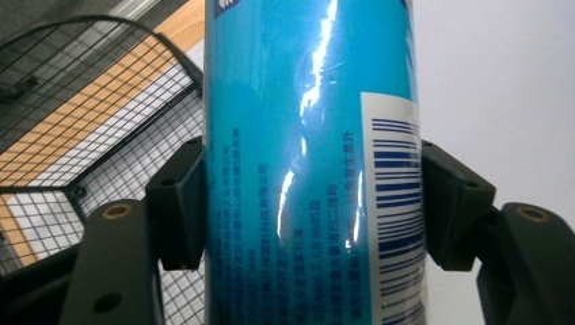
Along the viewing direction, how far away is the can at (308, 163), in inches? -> Looks like 2.6 inches.
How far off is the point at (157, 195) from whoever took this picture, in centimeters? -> That's 7.3 centimeters.
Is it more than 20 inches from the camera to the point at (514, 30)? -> Nope.
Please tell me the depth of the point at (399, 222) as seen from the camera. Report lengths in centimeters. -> I'd say 7.1 centimeters.
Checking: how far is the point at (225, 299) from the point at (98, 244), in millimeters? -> The distance is about 32 millimeters.
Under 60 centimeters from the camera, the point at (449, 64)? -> Yep.
